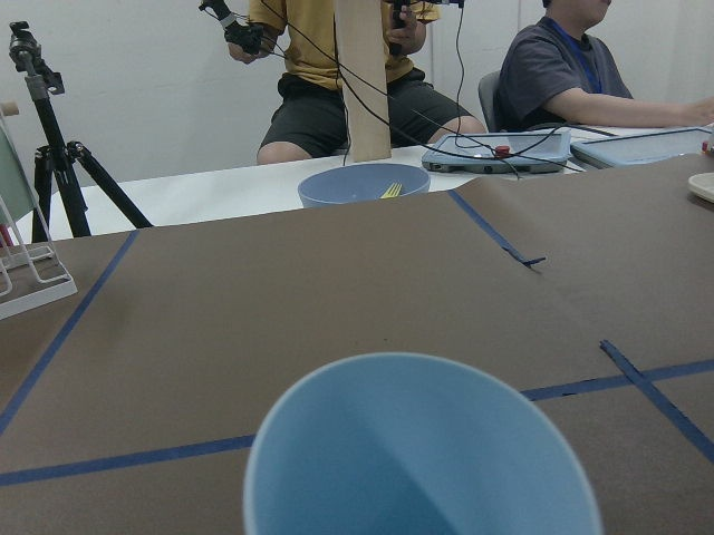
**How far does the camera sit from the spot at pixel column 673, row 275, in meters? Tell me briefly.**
0.426 meters.

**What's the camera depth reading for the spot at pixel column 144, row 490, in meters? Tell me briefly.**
About 0.277 meters.

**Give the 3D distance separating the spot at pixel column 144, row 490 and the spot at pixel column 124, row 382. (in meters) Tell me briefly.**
Straight line: 0.109 meters.

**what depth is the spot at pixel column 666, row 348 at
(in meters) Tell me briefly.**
0.343 meters.

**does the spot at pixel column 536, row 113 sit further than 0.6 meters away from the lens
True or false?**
True

